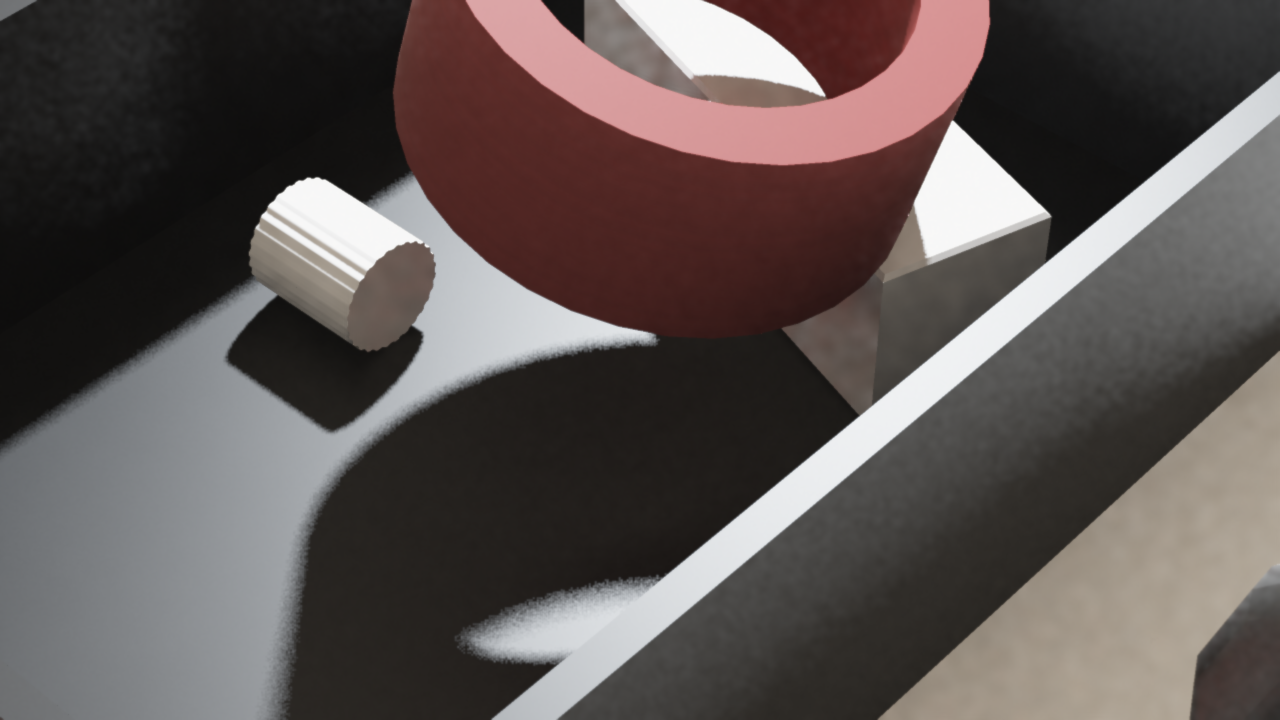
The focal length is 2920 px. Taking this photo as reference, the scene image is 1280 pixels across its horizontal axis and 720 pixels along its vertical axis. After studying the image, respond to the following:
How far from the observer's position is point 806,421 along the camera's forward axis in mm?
577

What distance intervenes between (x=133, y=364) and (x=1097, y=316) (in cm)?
19.7

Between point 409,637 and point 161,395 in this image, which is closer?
point 409,637

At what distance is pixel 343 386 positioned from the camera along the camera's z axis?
58.3 cm

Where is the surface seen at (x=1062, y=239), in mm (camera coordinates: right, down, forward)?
(89, -26, 618)

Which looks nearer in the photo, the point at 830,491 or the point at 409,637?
the point at 830,491

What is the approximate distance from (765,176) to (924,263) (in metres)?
0.067

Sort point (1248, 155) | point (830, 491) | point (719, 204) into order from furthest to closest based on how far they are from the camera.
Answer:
point (1248, 155), point (719, 204), point (830, 491)

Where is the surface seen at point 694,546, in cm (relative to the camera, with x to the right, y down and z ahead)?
(1.0, 3.5, 55.2)

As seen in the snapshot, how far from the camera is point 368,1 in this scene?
63.2 cm

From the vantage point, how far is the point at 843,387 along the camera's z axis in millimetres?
579

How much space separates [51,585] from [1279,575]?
0.329 m

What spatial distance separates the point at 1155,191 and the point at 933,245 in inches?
2.05

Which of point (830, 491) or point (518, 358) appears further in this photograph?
point (518, 358)

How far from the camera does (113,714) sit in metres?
0.521

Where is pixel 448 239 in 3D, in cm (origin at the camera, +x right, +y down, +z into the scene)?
(-4.0, -2.5, 61.5)

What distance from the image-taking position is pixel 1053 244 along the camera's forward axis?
0.617m

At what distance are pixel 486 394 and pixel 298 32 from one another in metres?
0.095

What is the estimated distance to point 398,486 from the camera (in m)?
0.563

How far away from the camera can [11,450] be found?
22.39 inches

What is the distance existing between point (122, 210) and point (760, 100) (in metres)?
0.134

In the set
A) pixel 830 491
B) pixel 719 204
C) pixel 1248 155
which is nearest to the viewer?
pixel 830 491

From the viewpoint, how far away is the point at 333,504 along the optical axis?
22.02 inches
